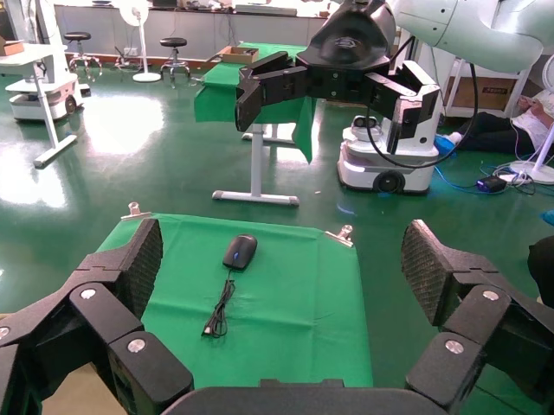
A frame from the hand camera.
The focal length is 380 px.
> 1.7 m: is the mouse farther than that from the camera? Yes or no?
No
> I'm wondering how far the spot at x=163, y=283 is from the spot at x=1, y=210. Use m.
1.96 m
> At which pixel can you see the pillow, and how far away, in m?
Not found
